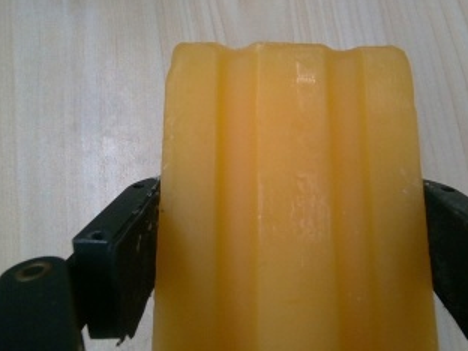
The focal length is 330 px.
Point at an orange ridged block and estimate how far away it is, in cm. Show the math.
Position in the image: (293, 270)
Edges: (161, 197), (422, 197)
Size in the image = 422 - 161 = 261 px
Physical size ≈ 6.6 cm
Distance = focal length × physical size / size in the image = 330 × 6.6 / 261 = 8.3 cm
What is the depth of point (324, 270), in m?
0.077
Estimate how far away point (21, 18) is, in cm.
18.8
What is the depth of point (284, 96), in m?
0.085
